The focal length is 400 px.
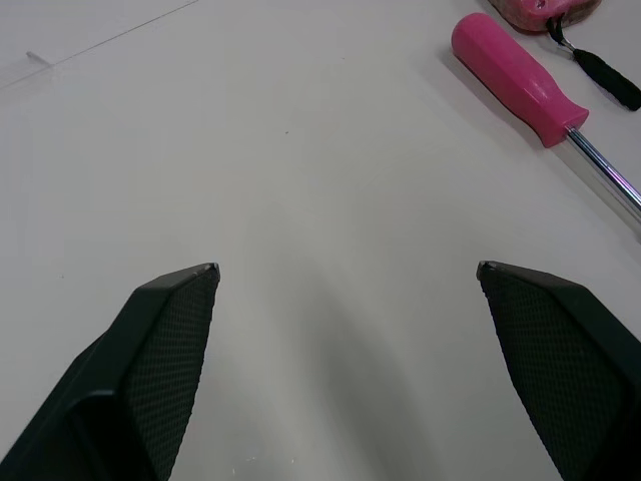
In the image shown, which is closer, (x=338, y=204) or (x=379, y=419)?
(x=379, y=419)

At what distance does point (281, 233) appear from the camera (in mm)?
188

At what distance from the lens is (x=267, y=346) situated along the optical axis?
16.3cm

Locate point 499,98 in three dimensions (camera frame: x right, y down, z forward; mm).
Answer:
(91, -72, 198)

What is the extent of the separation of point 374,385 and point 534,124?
143mm

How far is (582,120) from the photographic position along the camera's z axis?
0.575 ft

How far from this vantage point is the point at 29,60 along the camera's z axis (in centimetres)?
30.4

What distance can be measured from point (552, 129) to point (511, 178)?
0.030 meters

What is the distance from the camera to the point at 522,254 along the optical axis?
0.163 metres

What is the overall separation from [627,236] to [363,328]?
116mm

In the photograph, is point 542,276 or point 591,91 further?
point 591,91

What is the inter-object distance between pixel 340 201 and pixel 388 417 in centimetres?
9.7

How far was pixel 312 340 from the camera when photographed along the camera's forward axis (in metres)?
0.162

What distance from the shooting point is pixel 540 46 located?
0.209 metres

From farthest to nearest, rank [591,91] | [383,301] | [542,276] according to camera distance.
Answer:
[591,91] > [383,301] > [542,276]

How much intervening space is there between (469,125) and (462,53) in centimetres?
4.6

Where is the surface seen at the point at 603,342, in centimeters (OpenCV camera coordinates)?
(4.5, 1.6, 6.1)

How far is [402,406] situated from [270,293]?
71mm

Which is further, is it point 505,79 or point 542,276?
point 505,79

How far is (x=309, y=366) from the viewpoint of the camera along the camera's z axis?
157mm

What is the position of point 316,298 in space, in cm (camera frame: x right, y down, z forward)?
(-0.1, 2.5, 17.0)

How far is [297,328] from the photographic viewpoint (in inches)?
6.51

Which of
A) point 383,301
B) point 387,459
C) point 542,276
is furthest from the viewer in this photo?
point 383,301
